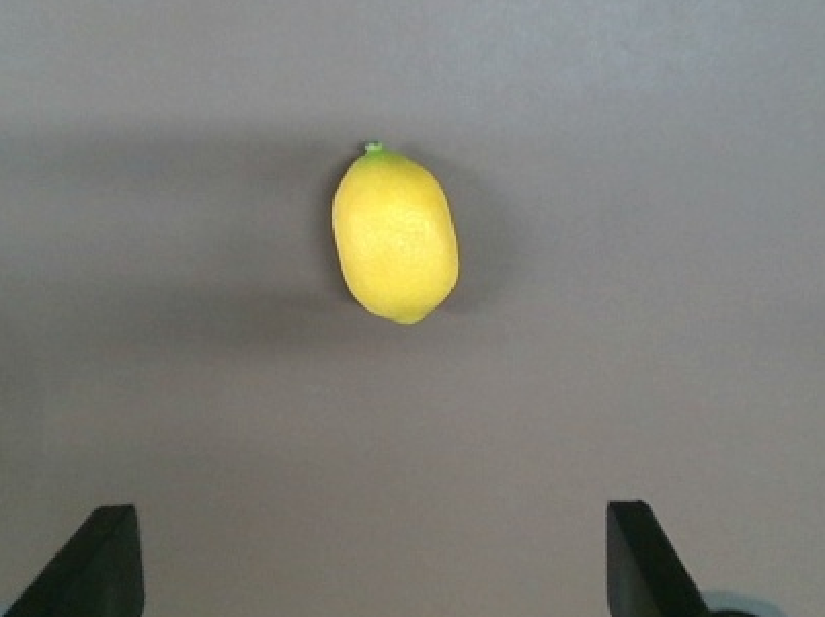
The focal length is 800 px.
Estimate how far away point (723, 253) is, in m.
0.436
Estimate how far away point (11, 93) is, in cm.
42.4
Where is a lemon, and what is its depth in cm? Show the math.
Position in the image: (395, 236)
Opposite edges: (376, 144), (411, 321)
Apparent size = sqrt((411 - 376)^2 + (321 - 144)^2) = 180 px
Actual size: about 9.1 cm
Depth = focal length * actual size / apparent size = 800 * 9.1 / 180 = 40.4 cm
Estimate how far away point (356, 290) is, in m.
0.400
